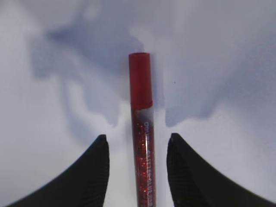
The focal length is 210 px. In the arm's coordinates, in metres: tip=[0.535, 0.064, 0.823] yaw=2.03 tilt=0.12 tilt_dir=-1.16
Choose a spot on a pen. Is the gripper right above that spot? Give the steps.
Pen: at (142, 130)
Going straight down, the gripper lands at: (138, 127)
Offset right in the image: about 0.002 m
Offset up in the image: about -0.002 m
Image right, in the arm's axes = (cos(yaw), sin(yaw)) = (cos(2.03), sin(2.03)) = (-0.443, 0.896)
Image up, in the arm's axes = (-sin(yaw), cos(yaw)) = (-0.896, -0.443)
Move = offset right * image right + offset up * image up = 0.002 * (-0.443, 0.896) + (-0.002) * (-0.896, -0.443) = (0.001, 0.003) m
Target = tip + move = (0.535, 0.064) + (0.001, 0.003) = (0.536, 0.067) m
Distance to move = sqrt(0.001^2 + 0.003^2) = 0.003 m
Lined up (within 0.02 m)? 0.003 < 0.02, so yes
